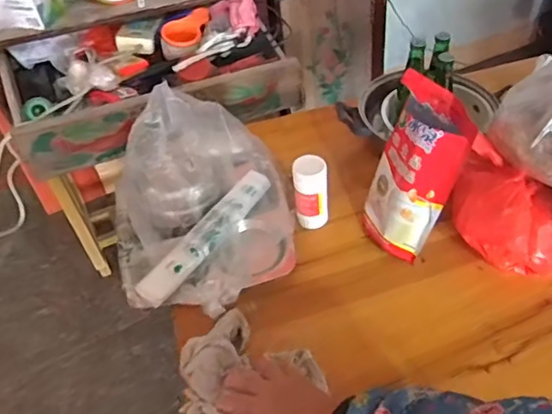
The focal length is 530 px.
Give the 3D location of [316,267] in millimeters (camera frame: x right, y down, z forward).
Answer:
(64, 91, 808)

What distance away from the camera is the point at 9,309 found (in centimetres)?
166.9

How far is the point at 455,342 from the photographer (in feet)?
2.31

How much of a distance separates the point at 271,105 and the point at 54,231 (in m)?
1.03

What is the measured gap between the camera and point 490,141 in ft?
2.49

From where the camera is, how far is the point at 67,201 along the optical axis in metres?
1.50

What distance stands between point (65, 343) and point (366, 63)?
1179mm

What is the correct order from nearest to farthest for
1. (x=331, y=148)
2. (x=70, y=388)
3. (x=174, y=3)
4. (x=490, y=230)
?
(x=490, y=230), (x=331, y=148), (x=174, y=3), (x=70, y=388)

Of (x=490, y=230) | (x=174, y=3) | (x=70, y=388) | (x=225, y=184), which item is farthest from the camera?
(x=70, y=388)

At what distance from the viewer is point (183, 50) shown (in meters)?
1.13

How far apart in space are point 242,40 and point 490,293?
2.395ft

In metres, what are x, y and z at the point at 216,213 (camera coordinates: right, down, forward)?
(-0.090, 0.009, 0.850)

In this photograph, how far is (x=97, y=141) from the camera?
1058mm

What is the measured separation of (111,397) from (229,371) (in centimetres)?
104.1

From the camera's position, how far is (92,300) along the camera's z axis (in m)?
1.73

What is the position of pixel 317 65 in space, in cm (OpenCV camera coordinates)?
(11.4, -38.1, 140.3)

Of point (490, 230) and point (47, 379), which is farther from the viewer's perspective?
point (47, 379)

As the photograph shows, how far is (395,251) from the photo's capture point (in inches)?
31.67

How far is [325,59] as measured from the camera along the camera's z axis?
1.41 m

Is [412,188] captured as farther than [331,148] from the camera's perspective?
No

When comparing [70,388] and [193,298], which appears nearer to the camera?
[193,298]

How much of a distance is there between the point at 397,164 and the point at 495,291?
0.24 metres

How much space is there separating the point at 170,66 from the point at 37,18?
0.849 feet
